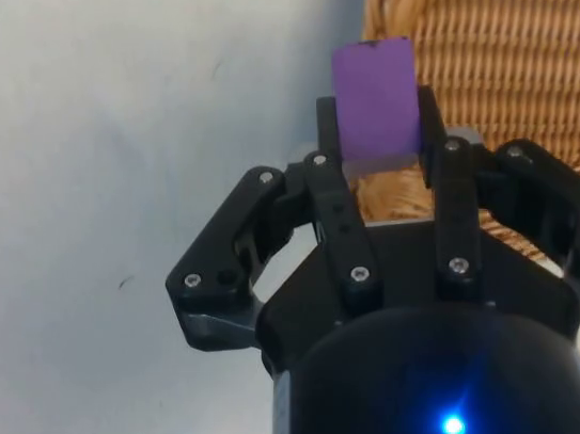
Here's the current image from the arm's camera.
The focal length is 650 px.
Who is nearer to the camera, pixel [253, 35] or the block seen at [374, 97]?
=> the block seen at [374, 97]
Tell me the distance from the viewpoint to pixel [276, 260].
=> about 45.1 centimeters
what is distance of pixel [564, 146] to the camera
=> about 38.7 centimeters
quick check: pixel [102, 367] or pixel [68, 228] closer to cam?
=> pixel [68, 228]
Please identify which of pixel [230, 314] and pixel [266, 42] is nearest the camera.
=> pixel [230, 314]
